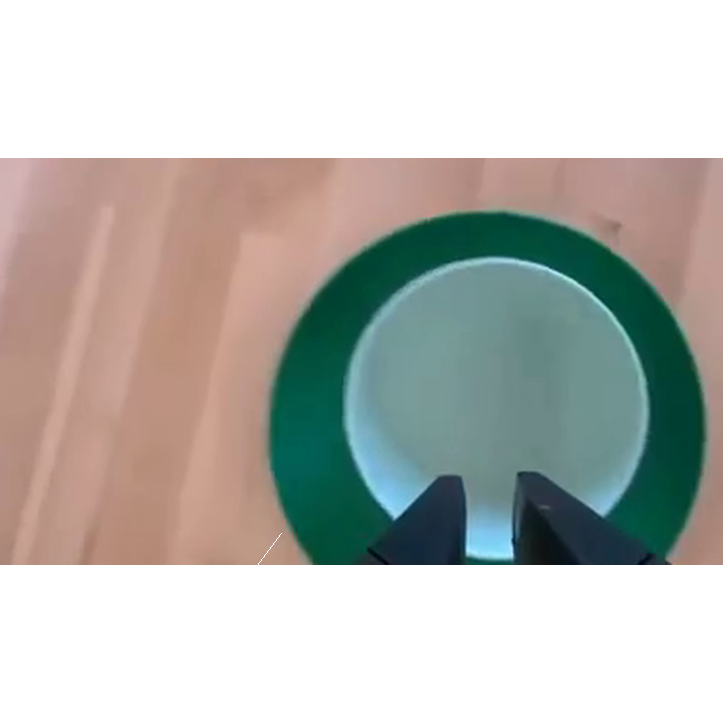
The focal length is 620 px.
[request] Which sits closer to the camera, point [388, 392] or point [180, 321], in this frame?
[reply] Point [388, 392].
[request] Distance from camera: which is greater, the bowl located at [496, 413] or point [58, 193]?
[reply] Point [58, 193].
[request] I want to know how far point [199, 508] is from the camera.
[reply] 40.0 centimetres.
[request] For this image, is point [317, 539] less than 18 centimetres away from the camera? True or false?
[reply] False.
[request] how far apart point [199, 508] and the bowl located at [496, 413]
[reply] 19.7 centimetres.
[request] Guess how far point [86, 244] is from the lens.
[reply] 42.1 centimetres.
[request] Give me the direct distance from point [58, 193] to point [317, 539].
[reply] 27.7 centimetres.
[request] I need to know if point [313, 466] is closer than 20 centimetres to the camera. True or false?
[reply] False.
